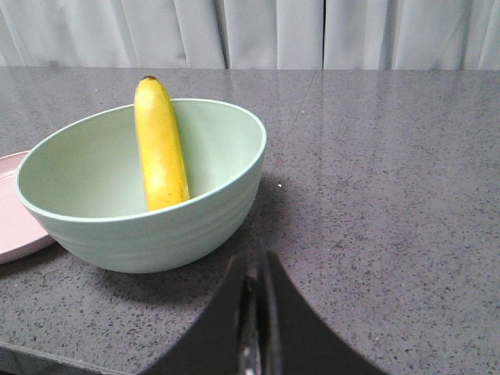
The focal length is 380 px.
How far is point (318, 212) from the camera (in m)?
0.38
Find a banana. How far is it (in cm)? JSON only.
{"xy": [160, 150], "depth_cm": 35.1}
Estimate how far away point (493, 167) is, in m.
0.41
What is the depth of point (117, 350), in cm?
26.8
